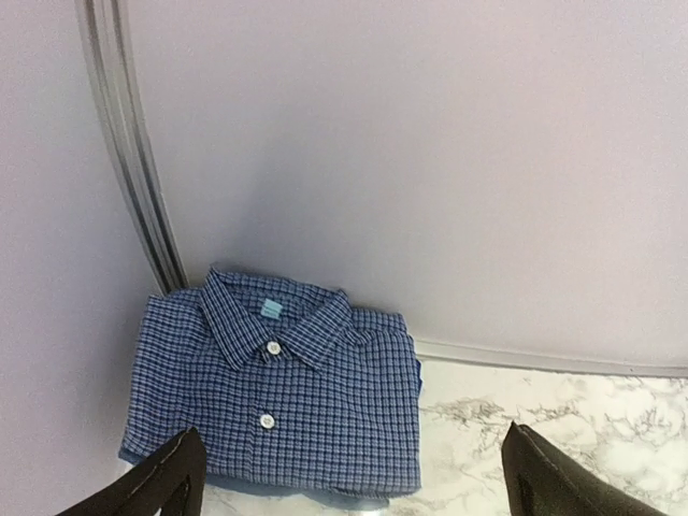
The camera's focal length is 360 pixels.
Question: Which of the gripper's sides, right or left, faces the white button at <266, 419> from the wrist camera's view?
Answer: left

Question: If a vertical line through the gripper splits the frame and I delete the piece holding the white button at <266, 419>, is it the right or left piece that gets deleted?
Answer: left

